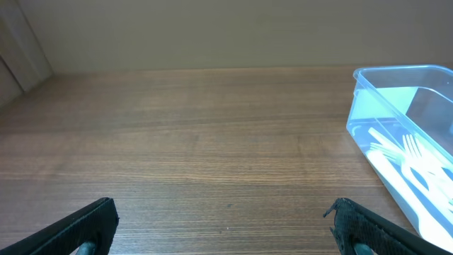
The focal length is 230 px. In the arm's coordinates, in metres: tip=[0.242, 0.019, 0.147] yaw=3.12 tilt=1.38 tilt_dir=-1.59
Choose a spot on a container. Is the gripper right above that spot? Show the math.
Container: at (400, 120)
Going straight down, the gripper lands: below the picture
Offset right in the picture: about 0.188 m
Offset up in the picture: about 0.147 m
Picture right, in the arm's axes = (cos(yaw), sin(yaw)) = (cos(3.12), sin(3.12)) = (-1.000, 0.022)
Picture up, in the arm's axes = (-sin(yaw), cos(yaw)) = (-0.022, -1.000)
Move = offset right * picture right + offset up * picture up = 0.188 * (-1.000, 0.022) + 0.147 * (-0.022, -1.000) = (-0.191, -0.143) m
Target = tip + move = (0.242, 0.019) + (-0.191, -0.143) = (0.051, -0.124) m
Distance to move = sqrt((-0.191)^2 + (-0.143)^2) = 0.239 m
Lined up (within 0.02 m)? 0.239 >= 0.02, so no
